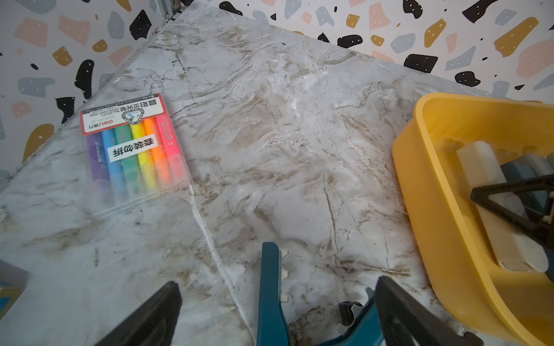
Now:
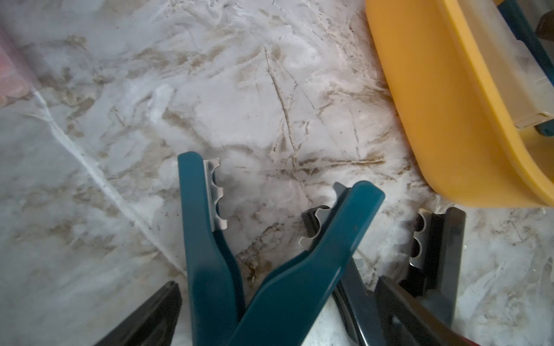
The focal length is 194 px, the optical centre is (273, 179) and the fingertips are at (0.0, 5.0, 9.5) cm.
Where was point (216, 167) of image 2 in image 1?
[284, 255]
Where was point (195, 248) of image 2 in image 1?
[265, 312]
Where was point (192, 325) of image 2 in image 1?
out of view
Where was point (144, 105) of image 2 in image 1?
[244, 202]
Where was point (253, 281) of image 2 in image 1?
out of view
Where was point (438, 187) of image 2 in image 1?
[449, 310]
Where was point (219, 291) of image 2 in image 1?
out of view
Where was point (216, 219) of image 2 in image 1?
[280, 294]
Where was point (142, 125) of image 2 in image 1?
[241, 215]
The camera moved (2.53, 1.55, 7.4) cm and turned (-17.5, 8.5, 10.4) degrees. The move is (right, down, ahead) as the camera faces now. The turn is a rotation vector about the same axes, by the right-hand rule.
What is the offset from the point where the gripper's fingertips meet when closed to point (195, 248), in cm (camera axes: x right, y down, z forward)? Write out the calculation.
In image 1: (265, 312)
Lens distortion: small
Corrected for the turn = (265, 312) rotated by (17.5, -8.5, -10.4) degrees = (255, 241)
Parallax in x = 255 - 195 = 60 px
Pixels from centre = 255 - 273 = -18 px
Depth = (focal length × move right - pixels from centre × move ahead) / parallax = (194 × 2.53 - (-18) × 7.4) / 60 = (490.82 - (-133.2)) / 60 = 624.02 / 60 = 10.4 cm
Right of the camera ≈ -4.2 cm
Down from the camera ≈ 3.4 cm
Offset = (right, down, depth) - fingertips = (-4.2, 3.4, 10.4) - (0.0, 5.0, 9.5) = (-4.2, -1.6, 0.9) cm
Between the fingers? no
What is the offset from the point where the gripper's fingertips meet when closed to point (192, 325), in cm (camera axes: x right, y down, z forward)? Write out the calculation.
In image 1: out of view, so can't triangulate
Depth by eye ≈ 9.1 cm
Right of the camera ≈ -3.8 cm
Down from the camera ≈ 6.4 cm
Offset = (right, down, depth) - fingertips = (-3.8, 6.4, 9.1) - (0.0, 5.0, 9.5) = (-3.8, 1.4, -0.4) cm
Between the fingers? maybe
